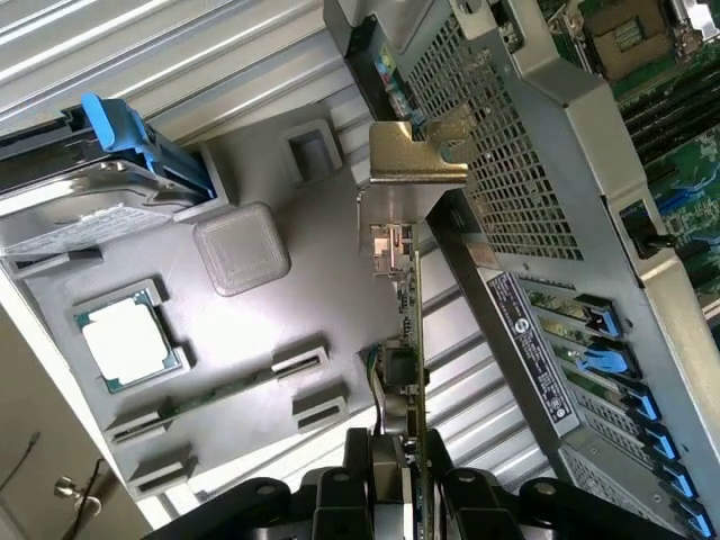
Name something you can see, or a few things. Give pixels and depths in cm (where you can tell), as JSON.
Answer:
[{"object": "gray tray", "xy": [282, 326], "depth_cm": 30.2}, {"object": "square chip", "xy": [123, 340], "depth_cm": 27.4}, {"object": "gpu", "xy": [412, 326]}]

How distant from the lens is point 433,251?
0.317m

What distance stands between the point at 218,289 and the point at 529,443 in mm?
283

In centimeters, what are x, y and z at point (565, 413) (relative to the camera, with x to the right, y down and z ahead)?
(15.0, 10.1, 32.0)

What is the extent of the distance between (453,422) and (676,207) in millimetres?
223

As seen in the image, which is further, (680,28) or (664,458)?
(680,28)

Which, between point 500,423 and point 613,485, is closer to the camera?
point 613,485

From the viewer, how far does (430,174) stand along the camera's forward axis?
0.102m

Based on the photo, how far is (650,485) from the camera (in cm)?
24.0

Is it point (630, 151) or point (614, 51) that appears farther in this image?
point (614, 51)

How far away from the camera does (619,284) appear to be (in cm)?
16.1

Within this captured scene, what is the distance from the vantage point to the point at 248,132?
0.289 meters

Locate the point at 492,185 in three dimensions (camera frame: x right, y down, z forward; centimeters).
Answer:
(6.6, -4.5, 21.8)

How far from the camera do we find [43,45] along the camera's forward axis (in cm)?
27.3

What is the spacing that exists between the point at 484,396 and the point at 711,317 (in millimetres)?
177

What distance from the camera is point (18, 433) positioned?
1057 mm

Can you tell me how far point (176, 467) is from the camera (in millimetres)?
280

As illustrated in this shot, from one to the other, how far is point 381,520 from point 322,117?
0.253m
